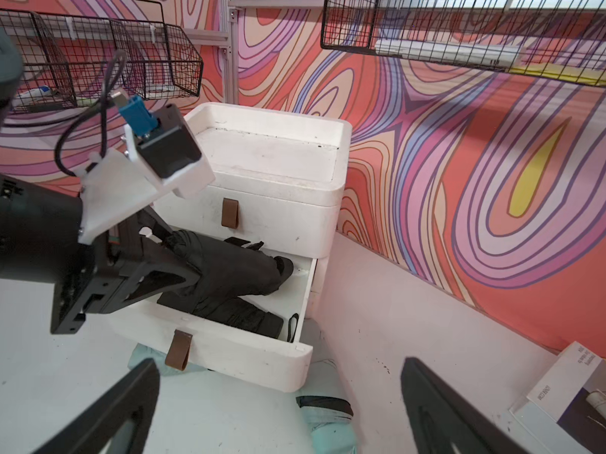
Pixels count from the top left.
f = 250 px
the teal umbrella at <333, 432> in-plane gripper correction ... 5.8 cm right, 24.5 cm down
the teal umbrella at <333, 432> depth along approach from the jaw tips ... 10.3 cm
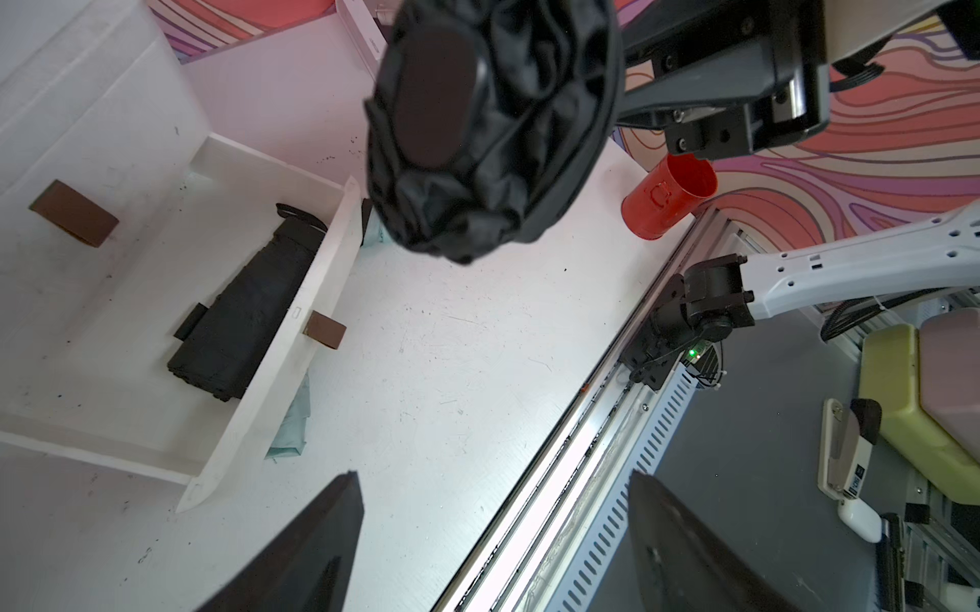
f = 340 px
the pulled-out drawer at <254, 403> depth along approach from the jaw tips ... 12.2 cm
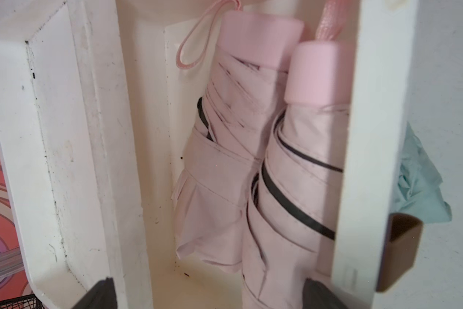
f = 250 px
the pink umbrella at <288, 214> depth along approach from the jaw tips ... 2.6 cm
